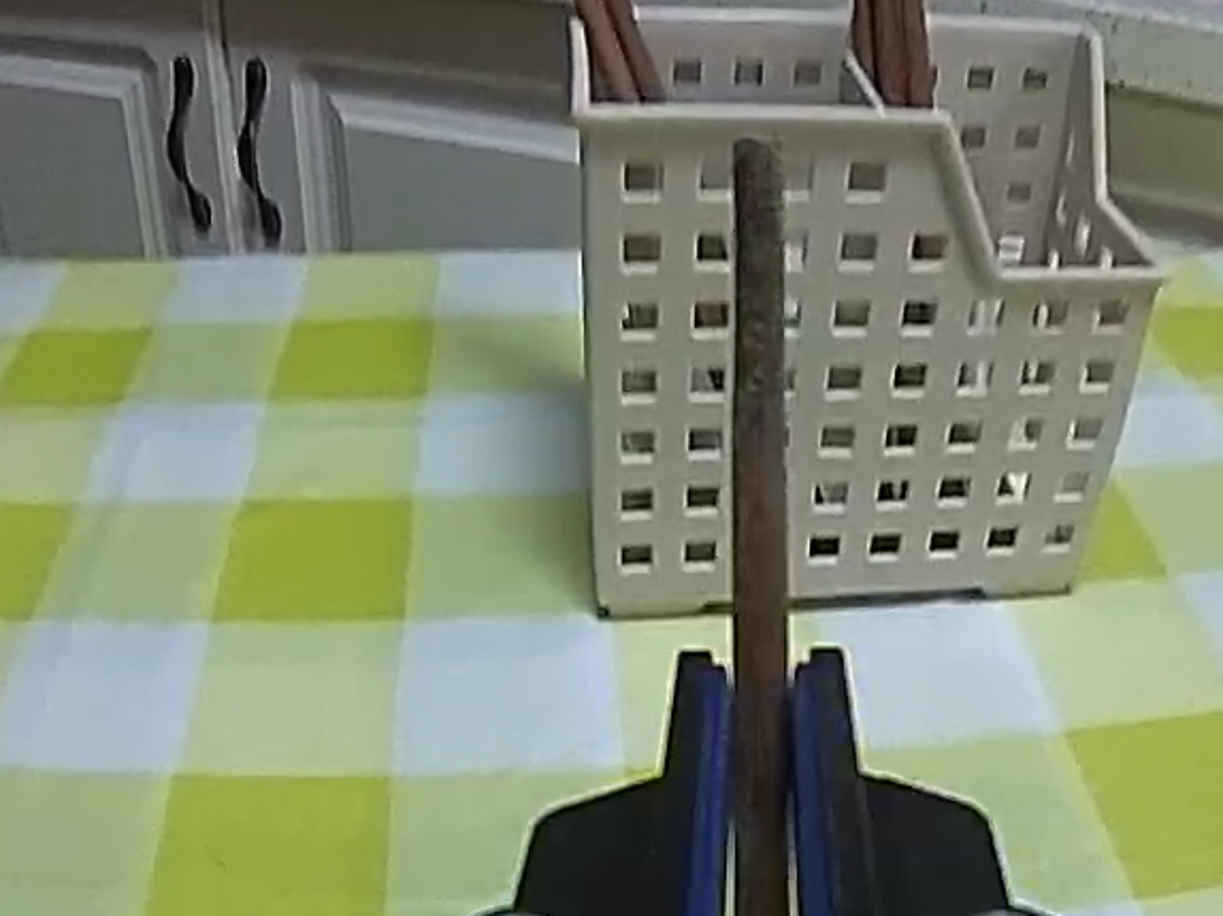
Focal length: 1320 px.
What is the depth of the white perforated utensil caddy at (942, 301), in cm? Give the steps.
Physical size ≈ 14.2 cm
Opposite edges: (584, 317), (1155, 292)
Size in the image = sqrt((1155 - 584)^2 + (317 - 292)^2) = 572 px
Distance = focal length * physical size / size in the image = 1320 * 14.2 / 572 = 32.8 cm
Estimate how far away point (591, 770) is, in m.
0.31
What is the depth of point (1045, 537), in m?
0.36
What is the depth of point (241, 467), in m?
0.41
